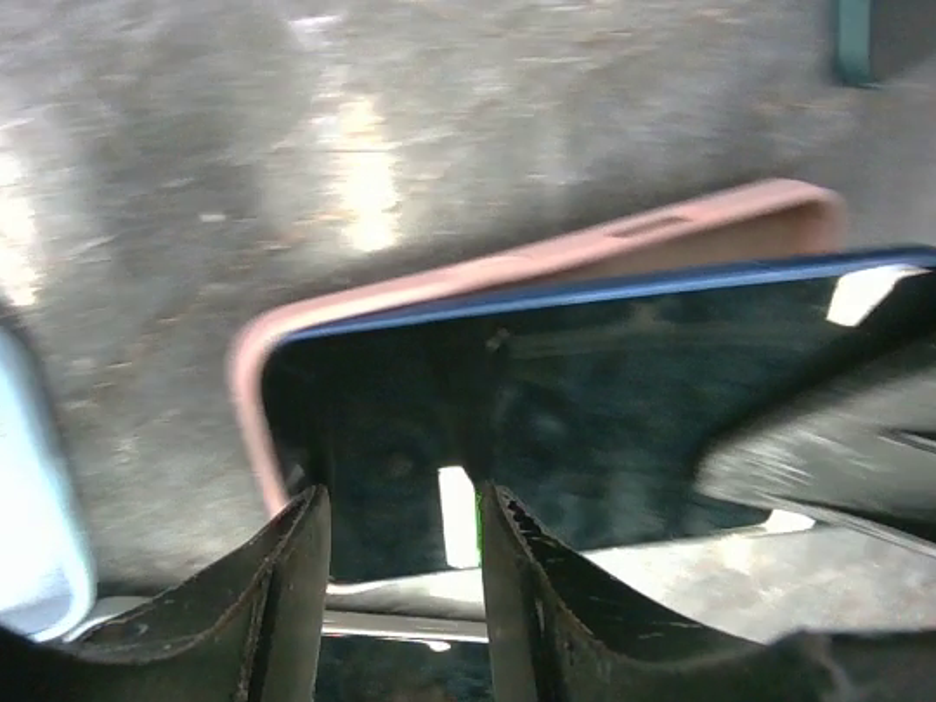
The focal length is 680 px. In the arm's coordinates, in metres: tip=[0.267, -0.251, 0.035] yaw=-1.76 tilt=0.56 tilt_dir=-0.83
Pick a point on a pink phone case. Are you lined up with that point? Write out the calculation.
Pink phone case: pixel (777, 217)
Where the gripper would land: (395, 491)
Error right in the image: about 0.096 m
Error up in the image: about 0.055 m
Image right, in the arm's axes = (cos(yaw), sin(yaw)) = (cos(-1.76), sin(-1.76)) = (-0.188, -0.982)
Image up, in the arm's axes = (-sin(yaw), cos(yaw)) = (0.982, -0.188)
Move = error right * image right + error up * image up = 0.096 * (-0.188, -0.982) + 0.055 * (0.982, -0.188) = (0.036, -0.105) m
Goal = tip + move = (0.267, -0.251) + (0.036, -0.105) = (0.303, -0.356) m
Distance to move = sqrt(0.036^2 + (-0.105)^2) = 0.111 m
Lined up (within 0.02 m)? 0.111 >= 0.02, so no
